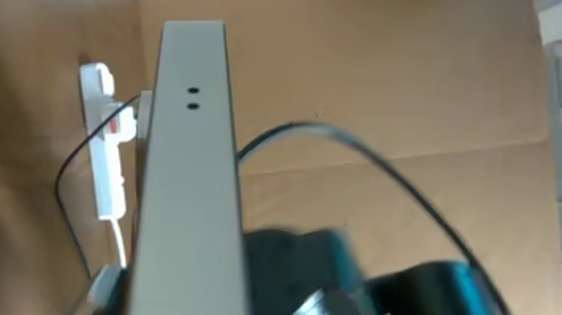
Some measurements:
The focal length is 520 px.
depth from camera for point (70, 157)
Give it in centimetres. 57.1 cm
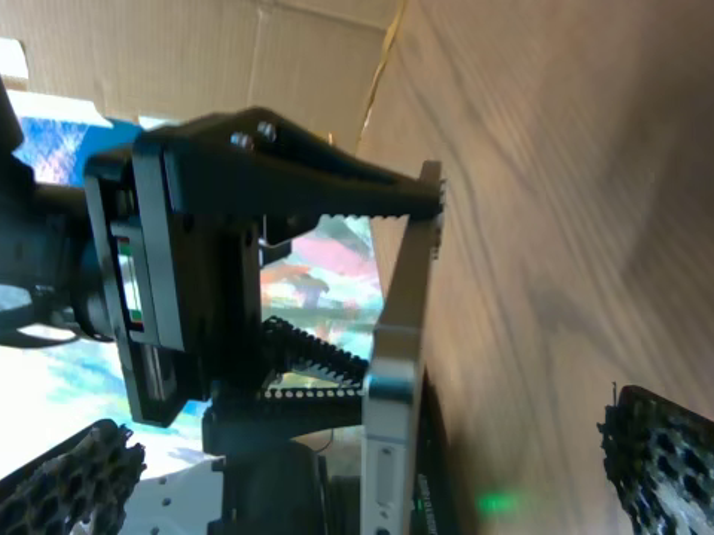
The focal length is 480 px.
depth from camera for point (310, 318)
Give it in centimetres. 110.2 cm
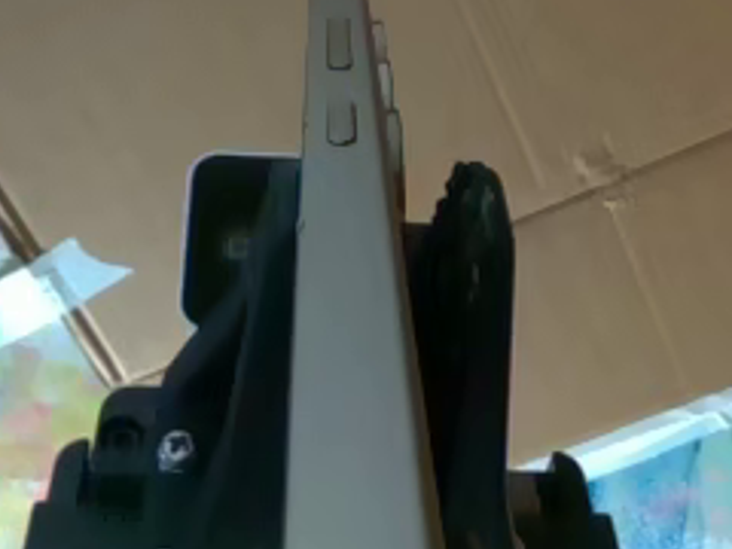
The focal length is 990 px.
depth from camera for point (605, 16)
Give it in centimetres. 67.0 cm
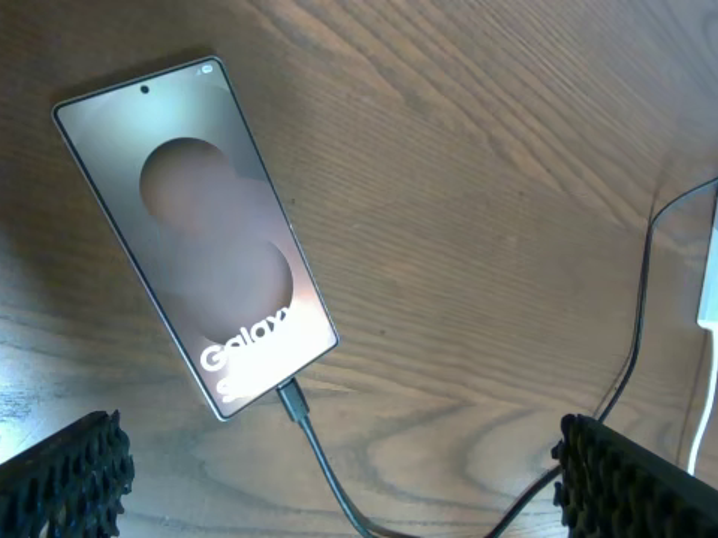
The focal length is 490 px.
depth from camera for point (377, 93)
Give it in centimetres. 29.3 cm
